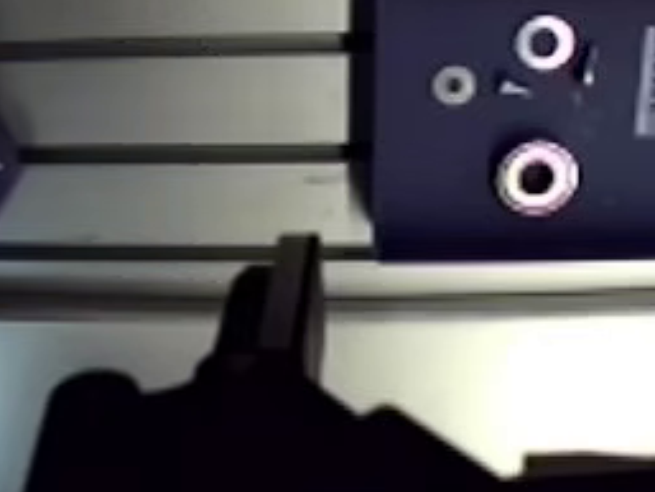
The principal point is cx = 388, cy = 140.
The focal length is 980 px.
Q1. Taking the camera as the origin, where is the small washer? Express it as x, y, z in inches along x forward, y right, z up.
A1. (16.3, 1.1, 0.8)

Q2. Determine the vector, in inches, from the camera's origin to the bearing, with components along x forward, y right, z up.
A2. (17.0, 2.6, -0.7)

